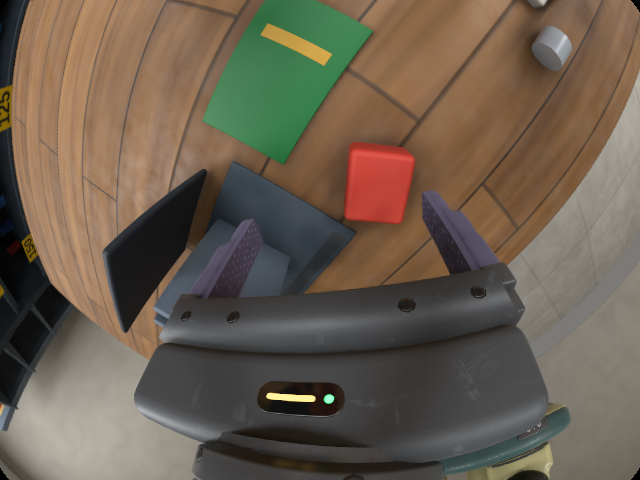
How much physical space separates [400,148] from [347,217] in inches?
2.85

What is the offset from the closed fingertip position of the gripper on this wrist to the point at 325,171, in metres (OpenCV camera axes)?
(-0.006, -0.046, 0.052)

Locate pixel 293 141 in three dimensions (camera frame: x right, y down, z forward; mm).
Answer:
(-22, -83, 188)

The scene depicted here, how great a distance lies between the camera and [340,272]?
0.270 meters

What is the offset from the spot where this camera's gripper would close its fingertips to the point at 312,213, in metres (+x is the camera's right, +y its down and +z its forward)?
(-0.018, -0.011, 0.072)

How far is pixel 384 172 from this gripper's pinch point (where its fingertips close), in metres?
0.052

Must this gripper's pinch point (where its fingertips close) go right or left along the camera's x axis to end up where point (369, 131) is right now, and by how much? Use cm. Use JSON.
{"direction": "right", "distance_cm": 3.0}

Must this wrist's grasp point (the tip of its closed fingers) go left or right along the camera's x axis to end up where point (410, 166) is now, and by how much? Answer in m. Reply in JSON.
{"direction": "right", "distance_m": 0.055}

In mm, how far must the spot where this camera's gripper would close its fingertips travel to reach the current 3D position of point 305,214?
78

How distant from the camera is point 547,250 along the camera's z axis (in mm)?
1130

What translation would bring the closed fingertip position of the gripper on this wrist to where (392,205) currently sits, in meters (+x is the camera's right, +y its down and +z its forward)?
(0.046, -0.013, 0.027)

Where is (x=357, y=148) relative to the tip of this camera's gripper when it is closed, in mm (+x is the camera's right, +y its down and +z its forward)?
(16, -52, 9)

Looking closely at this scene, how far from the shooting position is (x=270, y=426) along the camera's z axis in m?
0.037

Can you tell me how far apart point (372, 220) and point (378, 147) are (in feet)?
0.193

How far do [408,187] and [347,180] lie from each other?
0.156ft

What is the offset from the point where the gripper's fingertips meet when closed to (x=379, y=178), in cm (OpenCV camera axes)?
(3.3, -3.1, 1.6)

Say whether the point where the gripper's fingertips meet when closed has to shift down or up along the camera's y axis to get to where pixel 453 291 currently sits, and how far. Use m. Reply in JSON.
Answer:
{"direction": "down", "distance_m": 0.028}

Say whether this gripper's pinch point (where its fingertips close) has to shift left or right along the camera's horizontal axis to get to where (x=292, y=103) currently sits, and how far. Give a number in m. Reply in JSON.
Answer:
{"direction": "left", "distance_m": 0.033}

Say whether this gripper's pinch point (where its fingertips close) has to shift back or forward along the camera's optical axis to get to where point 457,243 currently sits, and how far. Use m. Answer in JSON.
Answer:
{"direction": "back", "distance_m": 0.062}

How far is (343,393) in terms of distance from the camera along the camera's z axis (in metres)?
0.041
